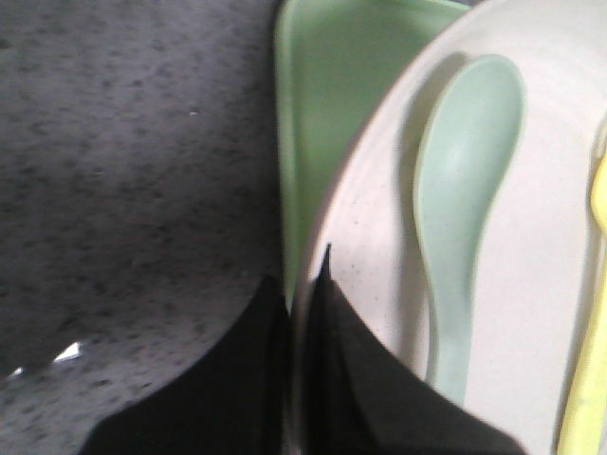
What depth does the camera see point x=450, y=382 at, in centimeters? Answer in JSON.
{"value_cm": 17.3}
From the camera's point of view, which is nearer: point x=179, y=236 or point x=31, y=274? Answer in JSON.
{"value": "point x=31, y=274"}
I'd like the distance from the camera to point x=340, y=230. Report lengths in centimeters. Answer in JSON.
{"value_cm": 14.1}
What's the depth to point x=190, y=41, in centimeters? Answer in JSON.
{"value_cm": 17.9}
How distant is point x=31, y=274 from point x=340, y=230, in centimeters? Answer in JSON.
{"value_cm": 9.7}
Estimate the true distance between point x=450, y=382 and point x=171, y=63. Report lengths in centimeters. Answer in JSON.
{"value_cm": 15.7}
